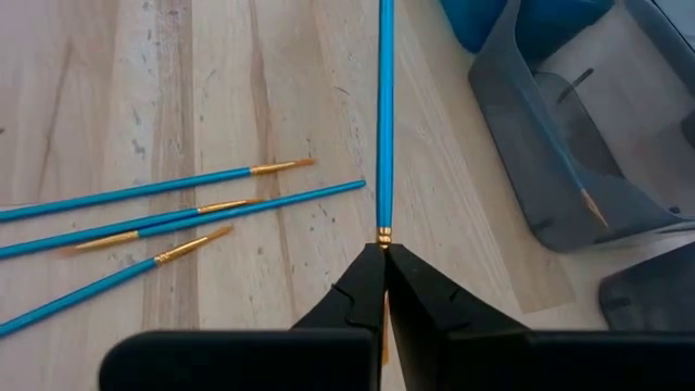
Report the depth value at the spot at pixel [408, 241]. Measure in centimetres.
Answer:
about 22.1 cm
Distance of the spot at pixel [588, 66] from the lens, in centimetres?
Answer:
about 33.3 cm
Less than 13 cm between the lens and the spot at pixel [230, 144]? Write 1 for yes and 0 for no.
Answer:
0
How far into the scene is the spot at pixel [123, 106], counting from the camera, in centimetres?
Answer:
about 20.9 cm
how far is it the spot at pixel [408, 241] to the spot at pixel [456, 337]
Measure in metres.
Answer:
about 0.168 m
